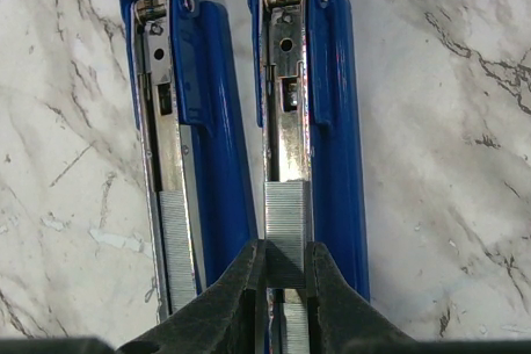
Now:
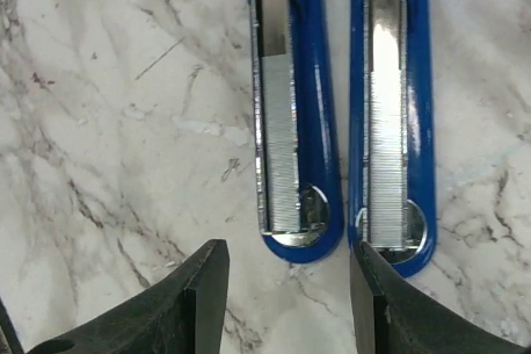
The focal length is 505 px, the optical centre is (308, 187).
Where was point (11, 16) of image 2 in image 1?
out of view
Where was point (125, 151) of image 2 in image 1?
[48, 263]
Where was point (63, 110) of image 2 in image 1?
out of view
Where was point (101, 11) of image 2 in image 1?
[9, 108]
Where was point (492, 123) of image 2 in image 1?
[431, 252]
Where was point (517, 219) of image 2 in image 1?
out of view
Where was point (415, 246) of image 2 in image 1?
out of view
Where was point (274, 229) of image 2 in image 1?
out of view
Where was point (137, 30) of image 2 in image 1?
[47, 131]
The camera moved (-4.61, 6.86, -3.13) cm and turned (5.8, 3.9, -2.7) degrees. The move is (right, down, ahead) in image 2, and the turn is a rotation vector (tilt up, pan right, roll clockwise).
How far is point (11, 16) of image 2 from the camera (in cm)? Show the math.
Same point in image 1: out of view, so can't triangulate
Depth ~ 26.5 cm
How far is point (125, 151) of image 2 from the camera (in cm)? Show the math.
Same point in image 1: (48, 263)
Lens distortion: small
With the camera's turn undone = (48, 263) rotated by (-5.8, -3.9, 2.7) degrees = (-8, 306)
Parallax in y = 306 - 151 = 155 px
Pixels from centre = 306 - 187 = 119 px
Depth = (focal length * move down - pixels from centre * move ahead) / parallax = (505 * 6.86 - 119 * (-3.13)) / 155 = (3464.3 - (-372.47)) / 155 = 3836.77 / 155 = 24.8 cm
